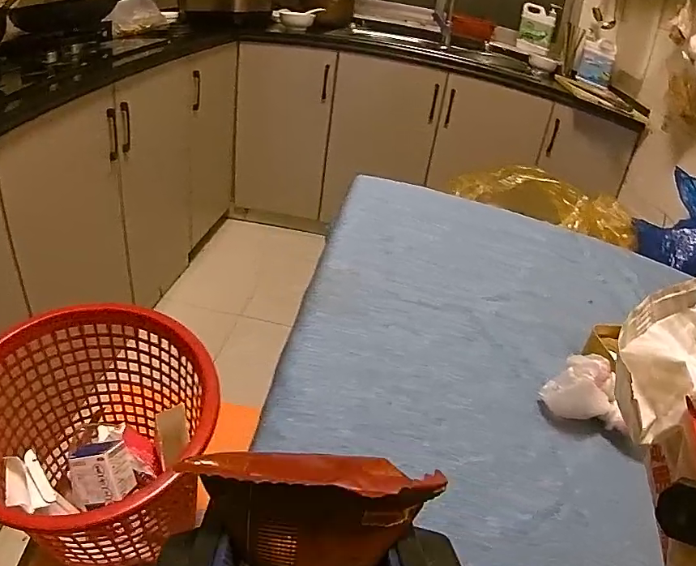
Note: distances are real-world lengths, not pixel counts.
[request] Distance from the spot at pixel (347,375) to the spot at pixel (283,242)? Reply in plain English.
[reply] The spot at pixel (283,242) and the spot at pixel (347,375) sit about 158 cm from each other.
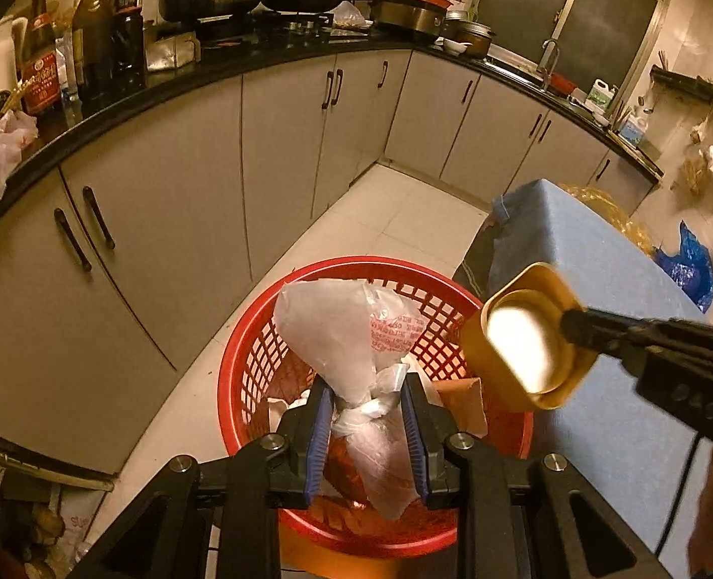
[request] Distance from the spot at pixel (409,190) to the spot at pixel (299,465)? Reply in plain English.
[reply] The spot at pixel (299,465) and the spot at pixel (409,190) sit about 169 cm from each other.
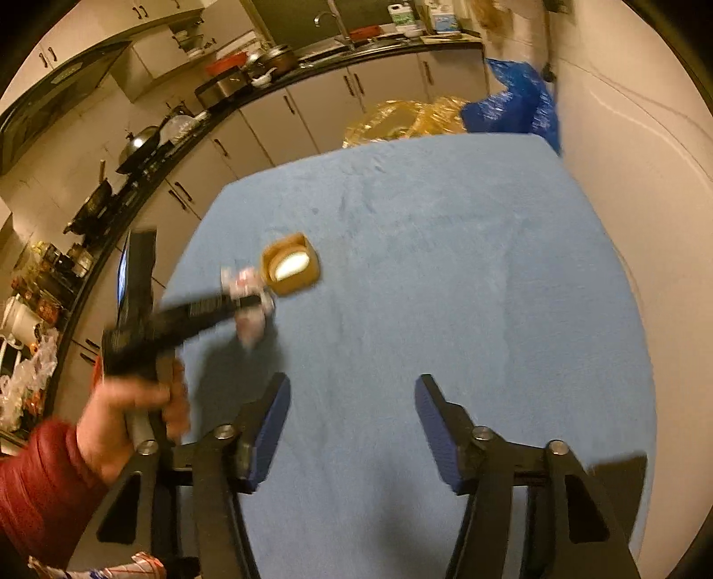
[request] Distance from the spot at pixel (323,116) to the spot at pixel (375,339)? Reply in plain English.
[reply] The spot at pixel (375,339) and the spot at pixel (323,116) sit about 155 cm from each other.
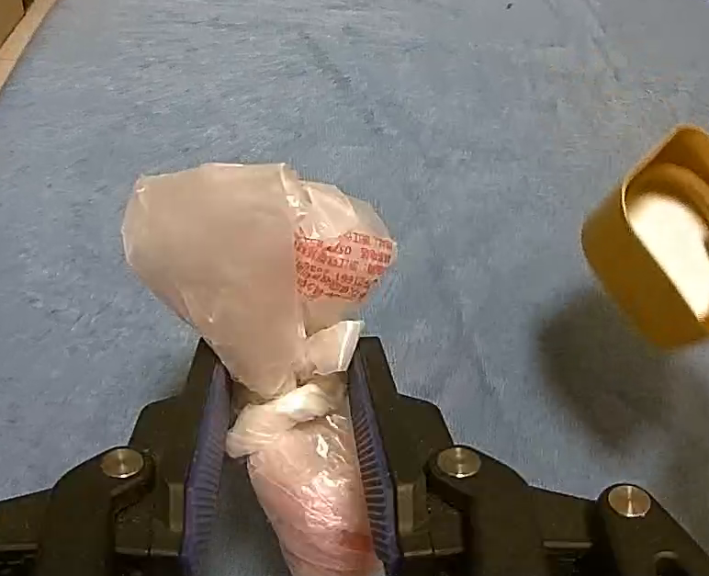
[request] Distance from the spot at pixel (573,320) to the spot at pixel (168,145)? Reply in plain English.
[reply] The spot at pixel (168,145) and the spot at pixel (573,320) sit about 19 cm from each other.
